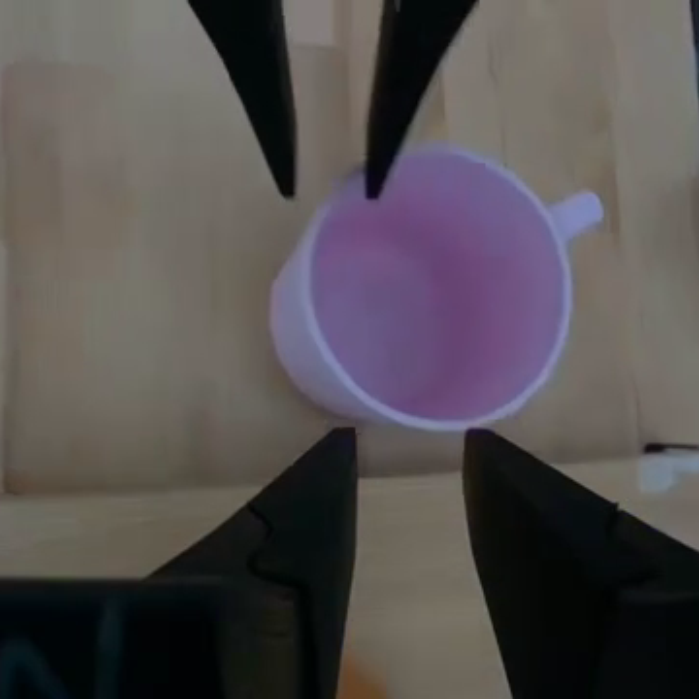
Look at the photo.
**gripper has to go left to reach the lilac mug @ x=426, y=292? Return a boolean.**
False

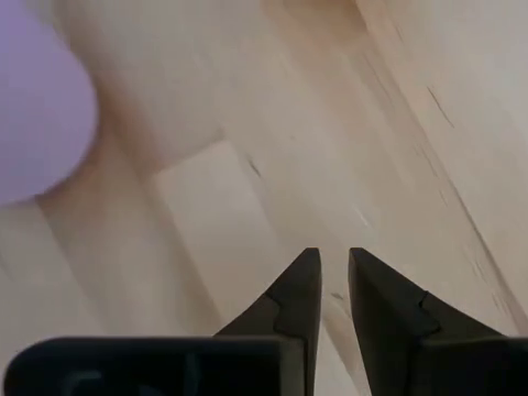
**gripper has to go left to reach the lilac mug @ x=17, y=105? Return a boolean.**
True

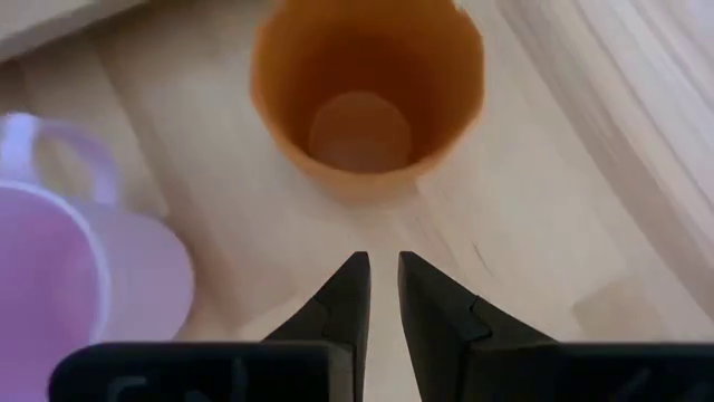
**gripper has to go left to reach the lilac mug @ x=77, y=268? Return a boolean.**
True

